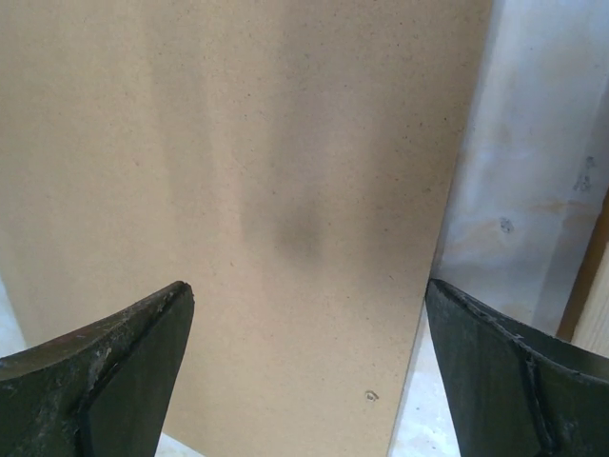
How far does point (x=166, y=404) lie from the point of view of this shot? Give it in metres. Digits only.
0.123

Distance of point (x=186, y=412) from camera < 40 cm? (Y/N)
Y.

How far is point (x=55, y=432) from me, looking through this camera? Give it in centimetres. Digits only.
7.2

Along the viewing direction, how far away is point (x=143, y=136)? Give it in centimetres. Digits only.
18.7

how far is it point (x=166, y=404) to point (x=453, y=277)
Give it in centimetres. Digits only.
10.1

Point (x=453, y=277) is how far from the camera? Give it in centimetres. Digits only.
14.1

